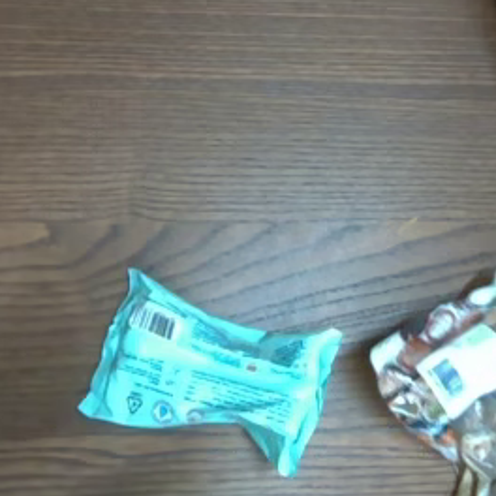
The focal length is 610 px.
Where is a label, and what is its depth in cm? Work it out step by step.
Position in the image: (468, 369)
Edges: (453, 341), (484, 392)
Size in the image = √((484 - 453)² + (392 - 341)²) = 60 px
Actual size ≈ 3.4 cm
Distance from the camera = focal length × actual size / size in the image = 610 × 3.4 / 60 = 34.6 cm
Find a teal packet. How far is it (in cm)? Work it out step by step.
Position in the image: (194, 371)
Edges: (105, 341), (321, 406)
Size in the image = √((321 - 105)² + (406 - 341)²) = 226 px
Actual size ≈ 12.6 cm
Distance from the camera = focal length × actual size / size in the image = 610 × 12.6 / 226 = 34.0 cm
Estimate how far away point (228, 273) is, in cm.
36.6
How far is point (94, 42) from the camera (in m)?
0.364
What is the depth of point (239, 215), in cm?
36.9
